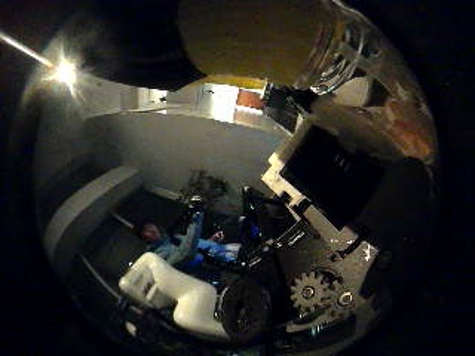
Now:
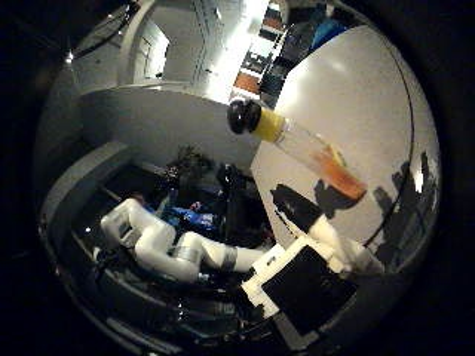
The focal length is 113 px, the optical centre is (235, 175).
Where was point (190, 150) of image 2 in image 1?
[203, 174]
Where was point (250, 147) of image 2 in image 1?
[262, 165]
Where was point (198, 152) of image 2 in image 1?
[211, 174]
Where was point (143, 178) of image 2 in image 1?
[155, 203]
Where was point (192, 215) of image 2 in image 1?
[215, 248]
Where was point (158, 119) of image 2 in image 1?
[167, 143]
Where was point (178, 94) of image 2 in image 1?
[186, 117]
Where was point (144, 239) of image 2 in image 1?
[185, 310]
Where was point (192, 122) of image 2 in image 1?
[202, 144]
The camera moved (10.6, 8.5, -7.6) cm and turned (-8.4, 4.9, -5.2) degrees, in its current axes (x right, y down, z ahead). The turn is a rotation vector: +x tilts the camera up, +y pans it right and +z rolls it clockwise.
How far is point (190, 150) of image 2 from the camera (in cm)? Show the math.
Same point in image 1: (203, 174)
Lens distortion: small
Without the rotation = (203, 174) rotated by (8.4, -4.9, 5.2) degrees = (193, 154)
Disparity in y = 154 − 150 = 4 px, too small to triangulate
Estimated depth ≈ 206.8 cm
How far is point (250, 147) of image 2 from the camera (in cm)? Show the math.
Same point in image 1: (262, 165)
Lens distortion: small
Without the rotation = (262, 165) rotated by (8.4, -4.9, 5.2) degrees = (254, 150)
Disparity in x = 254 − 250 = 4 px, too small to triangulate
Estimated depth ≈ 202.2 cm
